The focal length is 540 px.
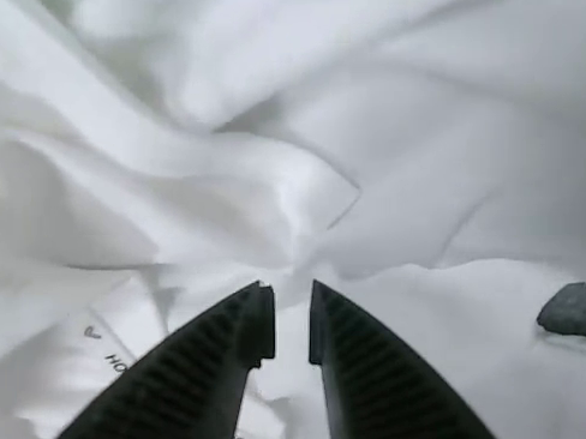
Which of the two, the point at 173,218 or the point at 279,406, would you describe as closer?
the point at 173,218

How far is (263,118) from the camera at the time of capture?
0.117m

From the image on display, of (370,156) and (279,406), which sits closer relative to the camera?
(370,156)

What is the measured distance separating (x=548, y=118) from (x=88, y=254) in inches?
4.18

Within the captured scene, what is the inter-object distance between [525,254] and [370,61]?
2.52 inches

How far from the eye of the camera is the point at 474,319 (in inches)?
5.90

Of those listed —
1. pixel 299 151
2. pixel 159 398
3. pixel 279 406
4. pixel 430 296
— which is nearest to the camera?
pixel 159 398

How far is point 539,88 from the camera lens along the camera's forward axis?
0.110 metres

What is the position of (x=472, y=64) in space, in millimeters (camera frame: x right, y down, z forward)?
(36, -31, 108)

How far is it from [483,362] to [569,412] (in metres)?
0.037

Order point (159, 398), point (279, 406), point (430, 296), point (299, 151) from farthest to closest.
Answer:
1. point (279, 406)
2. point (430, 296)
3. point (299, 151)
4. point (159, 398)

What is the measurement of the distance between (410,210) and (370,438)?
0.197 feet

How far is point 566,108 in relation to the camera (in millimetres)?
112

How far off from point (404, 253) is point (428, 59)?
0.049 meters

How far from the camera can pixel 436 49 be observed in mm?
108

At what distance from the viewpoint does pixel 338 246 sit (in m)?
0.133

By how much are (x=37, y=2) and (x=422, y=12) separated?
7.2cm

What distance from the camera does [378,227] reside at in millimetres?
131

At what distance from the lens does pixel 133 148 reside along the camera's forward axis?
0.117 m

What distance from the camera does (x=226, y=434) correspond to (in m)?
0.104

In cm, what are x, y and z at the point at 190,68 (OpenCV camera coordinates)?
(-2.1, -3.1, 11.3)

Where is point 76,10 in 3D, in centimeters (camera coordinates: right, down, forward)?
(-4.1, -4.0, 10.6)

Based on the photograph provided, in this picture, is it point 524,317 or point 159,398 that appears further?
point 524,317
